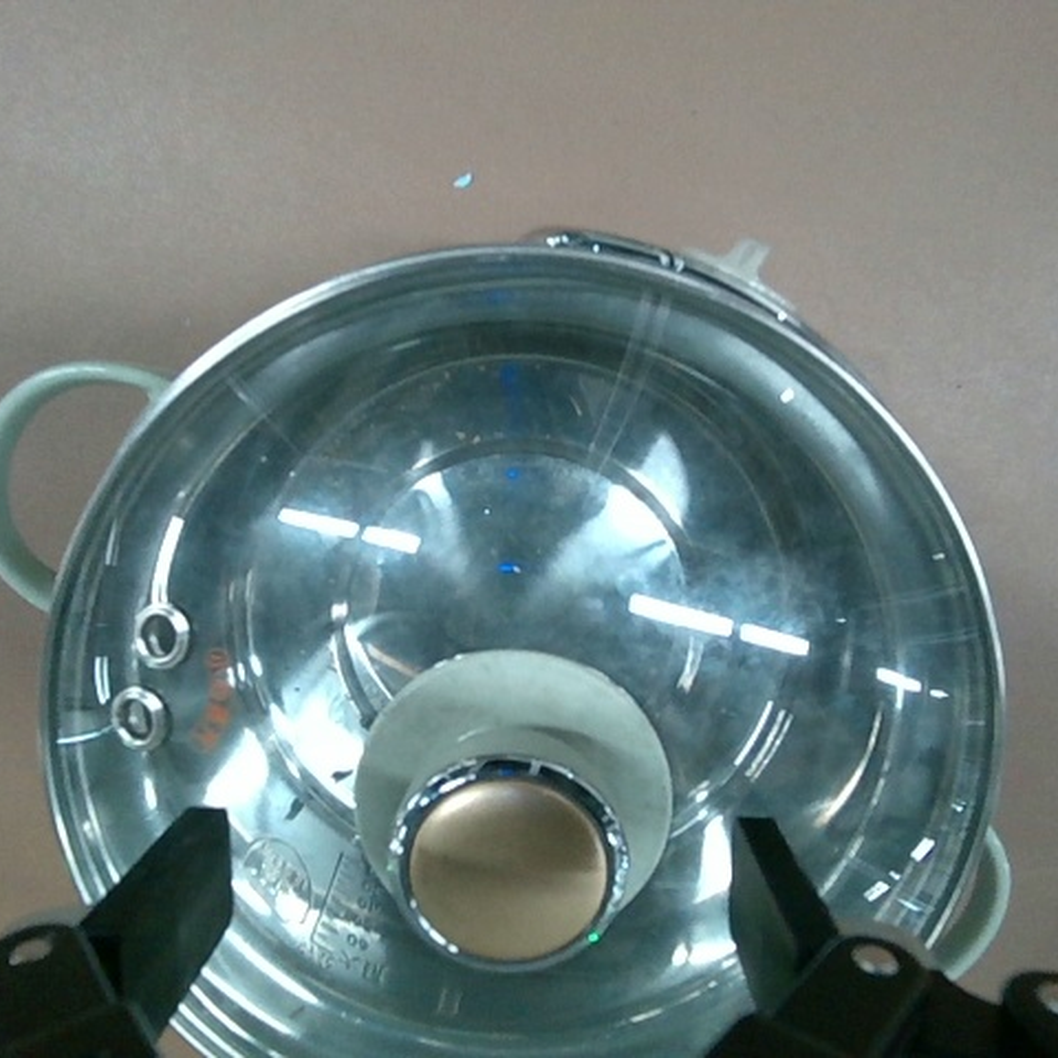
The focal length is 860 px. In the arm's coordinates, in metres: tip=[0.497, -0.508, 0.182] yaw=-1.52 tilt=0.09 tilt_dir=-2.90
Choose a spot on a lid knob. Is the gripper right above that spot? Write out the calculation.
Lid knob: at (505, 856)
Where the gripper would land: (482, 861)
Offset right in the picture ~ 0.005 m
Offset up in the picture ~ 0.007 m
Picture right, in the arm's axes = (cos(yaw), sin(yaw)) = (cos(-1.52), sin(-1.52)) = (0.051, -0.999)
Picture up, in the arm's axes = (-sin(yaw), cos(yaw)) = (0.999, 0.051)
Move = offset right * picture right + offset up * picture up = 0.005 * (0.051, -0.999) + 0.007 * (0.999, 0.051) = (0.007, -0.005) m
Goal = tip + move = (0.497, -0.508) + (0.007, -0.005) = (0.504, -0.513) m
Distance to move = sqrt(0.007**2 + (-0.005)**2) = 0.009 m
Lined up (within 0.02 m)? 0.009 < 0.02, so yes
